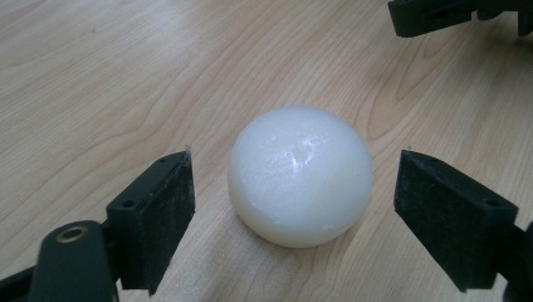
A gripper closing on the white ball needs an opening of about 0.062 meters.
